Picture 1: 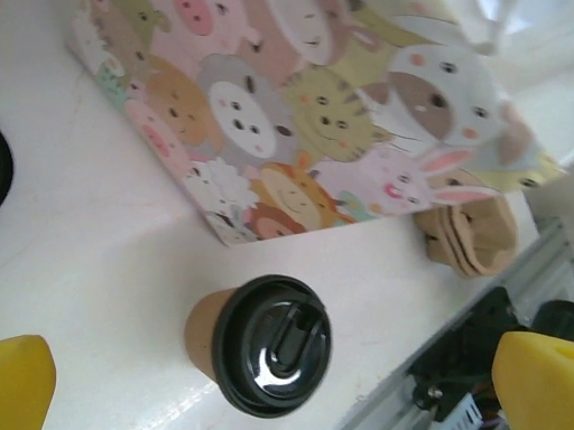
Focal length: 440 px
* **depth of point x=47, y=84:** 313 mm
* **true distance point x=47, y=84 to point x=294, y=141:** 207 mm
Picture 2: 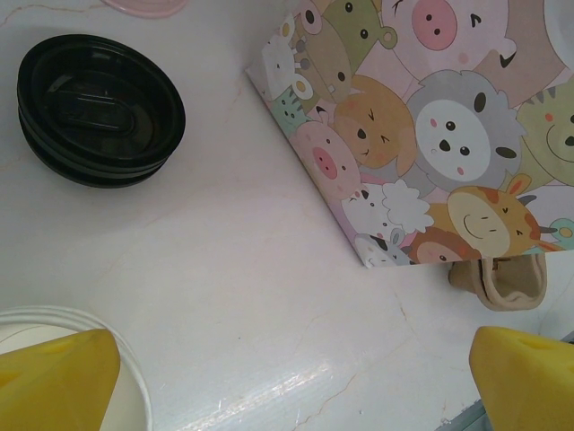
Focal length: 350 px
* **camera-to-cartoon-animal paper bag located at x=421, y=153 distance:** 214 mm
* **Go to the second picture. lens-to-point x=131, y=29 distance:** 268 mm
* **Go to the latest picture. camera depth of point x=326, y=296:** 308 mm
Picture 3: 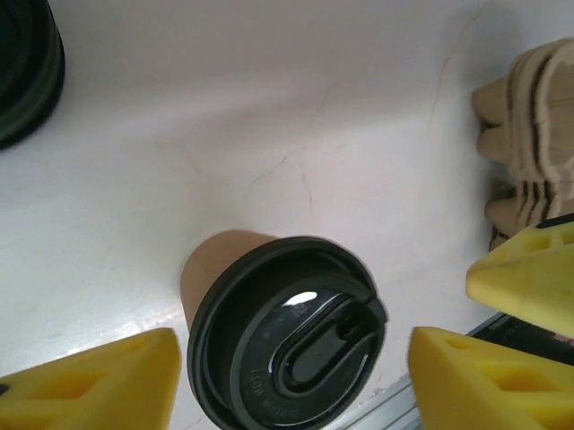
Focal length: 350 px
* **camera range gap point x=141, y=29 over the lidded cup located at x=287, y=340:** 53 mm
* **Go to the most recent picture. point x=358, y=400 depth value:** 304 mm
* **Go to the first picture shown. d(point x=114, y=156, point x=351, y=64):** 223 mm
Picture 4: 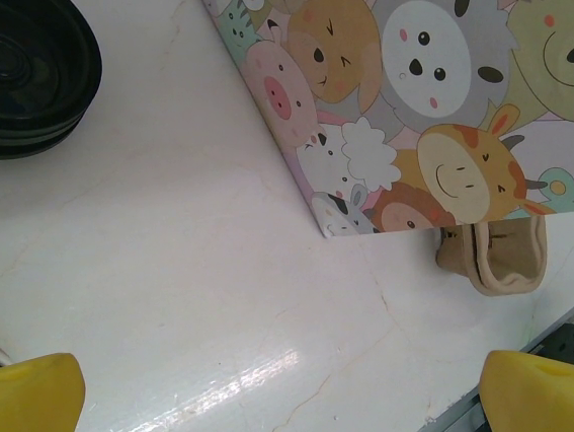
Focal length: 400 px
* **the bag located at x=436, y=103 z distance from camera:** 176 mm
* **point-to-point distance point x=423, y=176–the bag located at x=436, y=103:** 39 mm
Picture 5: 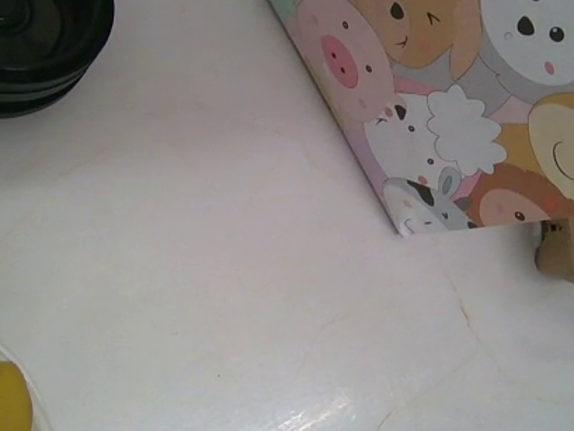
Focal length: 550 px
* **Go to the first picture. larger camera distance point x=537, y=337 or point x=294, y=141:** point x=294, y=141
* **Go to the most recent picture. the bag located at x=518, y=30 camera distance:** 191 mm
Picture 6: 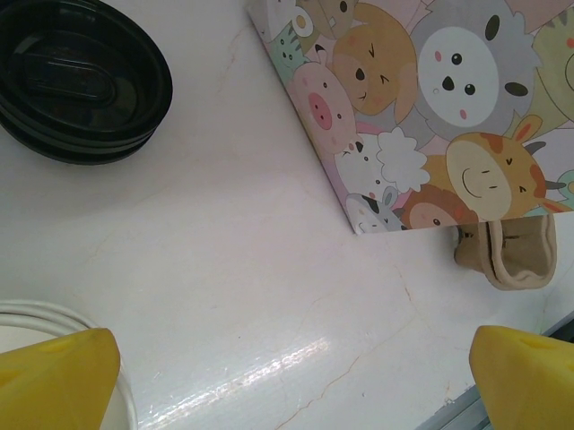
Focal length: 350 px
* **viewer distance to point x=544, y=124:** 148 mm
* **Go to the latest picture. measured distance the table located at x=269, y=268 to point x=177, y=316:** 75 mm
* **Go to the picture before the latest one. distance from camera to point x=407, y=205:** 296 mm
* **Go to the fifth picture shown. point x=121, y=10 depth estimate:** 264 mm
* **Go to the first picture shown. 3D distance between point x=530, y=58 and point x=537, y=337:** 206 mm
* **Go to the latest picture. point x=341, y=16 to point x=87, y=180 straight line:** 182 mm
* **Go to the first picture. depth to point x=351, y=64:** 183 mm
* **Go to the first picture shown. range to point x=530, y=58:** 242 mm
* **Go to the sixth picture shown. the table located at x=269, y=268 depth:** 269 mm
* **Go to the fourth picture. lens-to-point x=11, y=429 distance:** 69 mm
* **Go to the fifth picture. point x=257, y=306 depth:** 282 mm
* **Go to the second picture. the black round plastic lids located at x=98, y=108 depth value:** 219 mm
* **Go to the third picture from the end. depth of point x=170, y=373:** 234 mm
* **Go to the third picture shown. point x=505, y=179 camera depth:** 354 mm
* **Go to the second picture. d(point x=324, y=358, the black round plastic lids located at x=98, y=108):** 252 mm
